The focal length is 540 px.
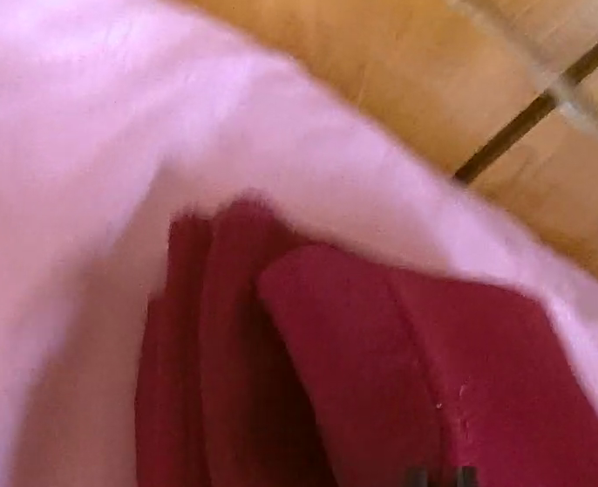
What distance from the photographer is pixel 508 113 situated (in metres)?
0.50

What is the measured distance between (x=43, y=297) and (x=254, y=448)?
0.11 m

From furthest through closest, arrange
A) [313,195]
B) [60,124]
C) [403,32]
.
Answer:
1. [403,32]
2. [313,195]
3. [60,124]

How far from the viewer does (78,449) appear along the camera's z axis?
0.577ft

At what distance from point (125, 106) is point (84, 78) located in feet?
0.11

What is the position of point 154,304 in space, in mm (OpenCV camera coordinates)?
(-64, 24, 229)

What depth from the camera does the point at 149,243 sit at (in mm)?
255

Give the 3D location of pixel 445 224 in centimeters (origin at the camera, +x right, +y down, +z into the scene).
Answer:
(11.4, -1.6, 41.1)

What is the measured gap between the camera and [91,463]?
0.571 feet

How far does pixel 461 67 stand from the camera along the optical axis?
0.48 meters

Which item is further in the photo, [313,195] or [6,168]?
[313,195]

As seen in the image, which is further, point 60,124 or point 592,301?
point 592,301

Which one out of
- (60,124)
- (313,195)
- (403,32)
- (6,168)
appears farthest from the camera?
(403,32)

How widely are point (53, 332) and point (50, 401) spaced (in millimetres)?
30

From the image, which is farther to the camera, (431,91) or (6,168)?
(431,91)

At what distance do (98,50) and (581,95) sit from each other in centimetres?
43.2

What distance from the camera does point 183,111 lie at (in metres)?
0.33

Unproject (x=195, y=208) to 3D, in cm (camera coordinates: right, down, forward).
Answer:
(-5.6, -2.0, 28.6)

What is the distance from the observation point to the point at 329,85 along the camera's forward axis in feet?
1.71

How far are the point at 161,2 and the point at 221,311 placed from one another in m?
0.31

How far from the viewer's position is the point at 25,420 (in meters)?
0.17

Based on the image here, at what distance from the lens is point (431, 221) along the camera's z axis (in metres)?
0.40

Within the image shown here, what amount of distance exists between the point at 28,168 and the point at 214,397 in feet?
0.52
